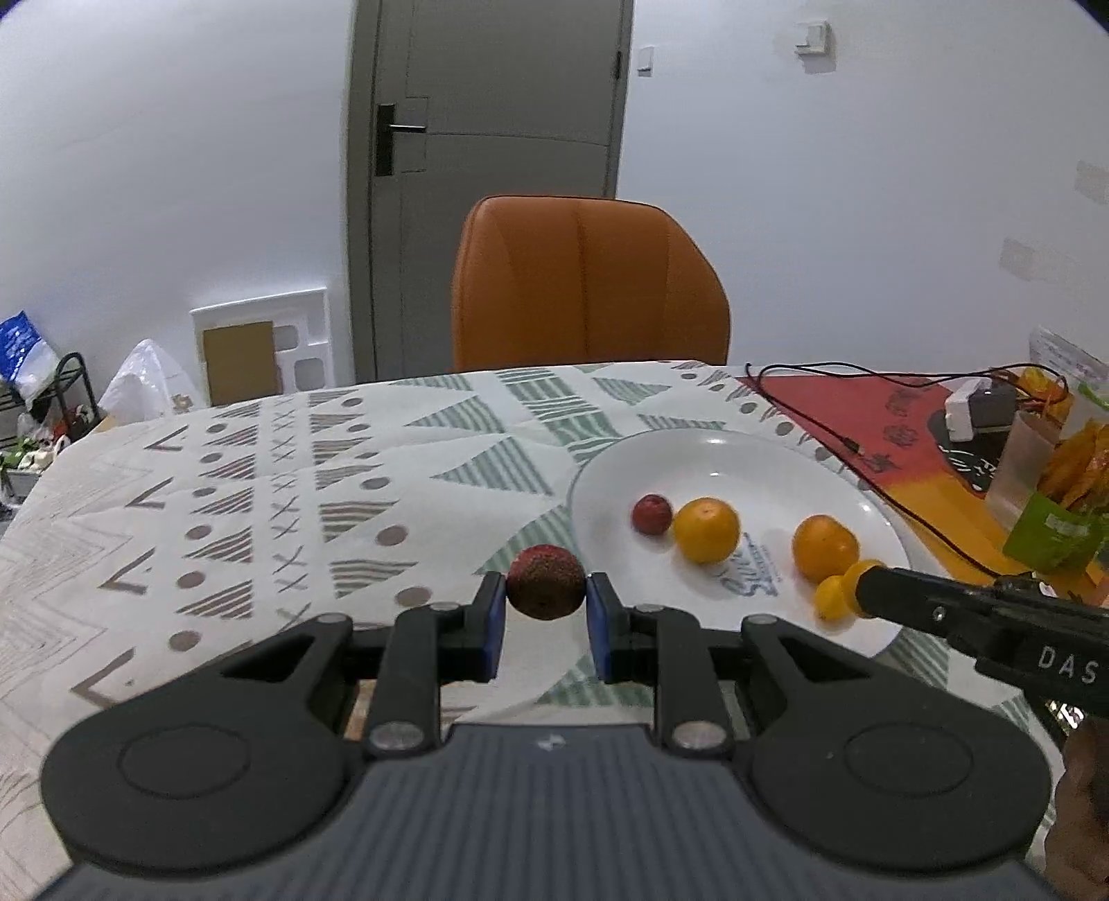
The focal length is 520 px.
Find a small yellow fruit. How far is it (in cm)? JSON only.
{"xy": [706, 527], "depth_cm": 27.3}
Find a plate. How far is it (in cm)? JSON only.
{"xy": [771, 486], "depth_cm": 33.3}
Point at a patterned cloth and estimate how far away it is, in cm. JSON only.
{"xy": [167, 545], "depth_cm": 25.5}
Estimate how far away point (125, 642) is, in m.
0.19
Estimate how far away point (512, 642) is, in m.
0.24
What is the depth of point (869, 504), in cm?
29.2
